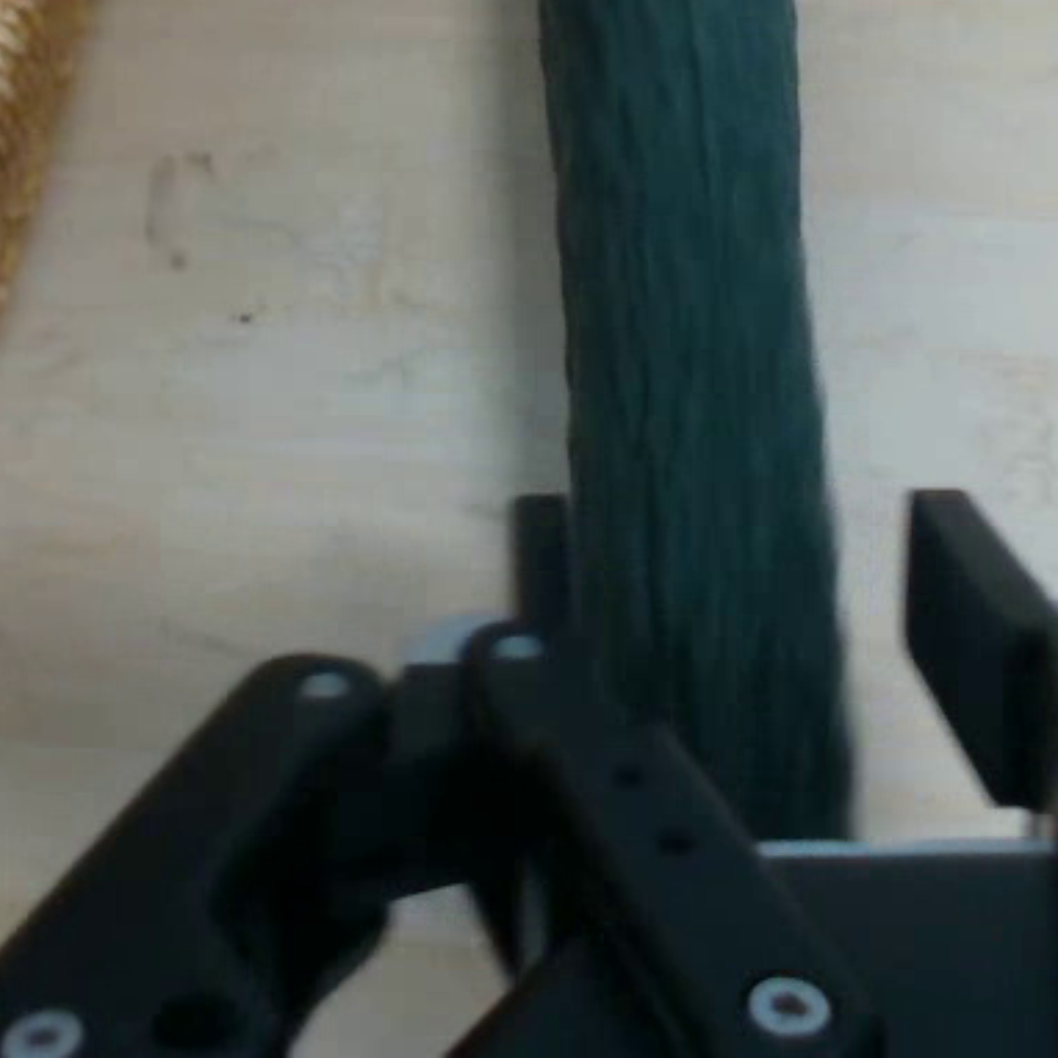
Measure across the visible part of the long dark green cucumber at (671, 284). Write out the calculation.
Real size ≈ 3.0 cm
Endpoints: (562, 293), (805, 275)
Size in the image = √((805 - 562)² + (293 - 275)²) = 244 px
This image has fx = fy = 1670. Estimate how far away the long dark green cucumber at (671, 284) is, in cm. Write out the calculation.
Depth = focal length × real size / size in the image = 1670 × 3.0 / 244 = 20.5 cm
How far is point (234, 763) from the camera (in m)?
0.131
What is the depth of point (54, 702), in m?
0.262
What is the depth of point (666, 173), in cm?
20.8
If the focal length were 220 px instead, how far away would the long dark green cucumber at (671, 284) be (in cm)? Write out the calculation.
Depth = focal length × real size / size in the image = 220 × 3.0 / 244 = 2.7 cm
